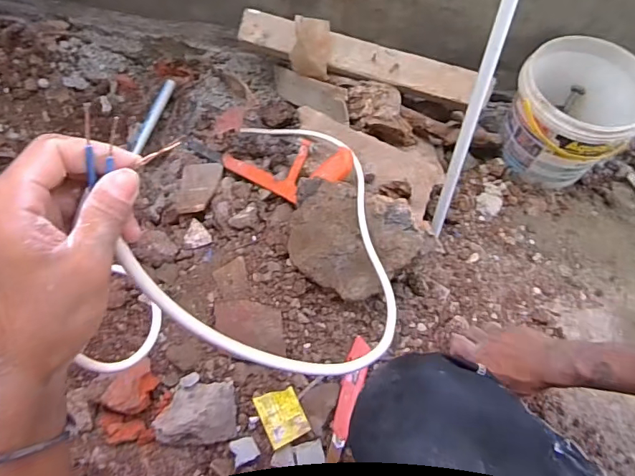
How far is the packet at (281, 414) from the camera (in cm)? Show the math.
Edge pixels: (270, 391), (292, 441)
Real size: about 7.9 cm
Apparent size = sqrt((292 - 270)^2 + (441 - 391)^2) = 55 px
Focal length: about 470 px
Depth = focal length * real size / apparent size = 470 * 7.9 / 55 = 67.5 cm
